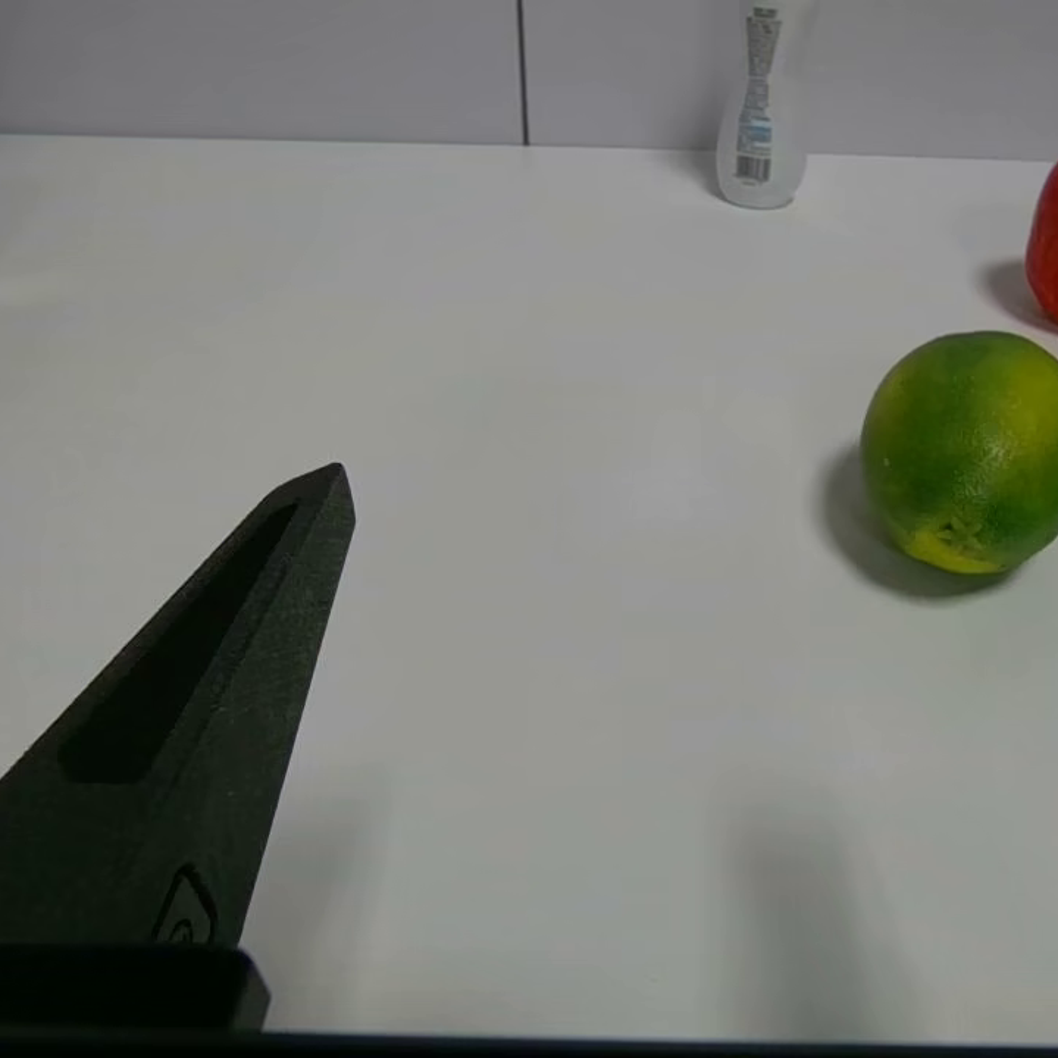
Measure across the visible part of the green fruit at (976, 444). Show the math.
True size: about 7.1 cm
Edges: (928, 563), (1020, 337)
Apparent size = sqrt((1020 - 928)^2 + (563 - 337)^2) = 244 px
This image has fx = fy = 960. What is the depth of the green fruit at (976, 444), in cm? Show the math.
Distance from the camera = focal length * true size / apparent size = 960 * 7.1 / 244 = 27.9 cm
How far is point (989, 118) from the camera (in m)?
0.585
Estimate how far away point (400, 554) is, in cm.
30.5
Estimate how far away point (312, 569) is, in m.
0.117
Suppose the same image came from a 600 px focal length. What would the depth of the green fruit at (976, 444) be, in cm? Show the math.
Distance from the camera = focal length * true size / apparent size = 600 * 7.1 / 244 = 17.5 cm
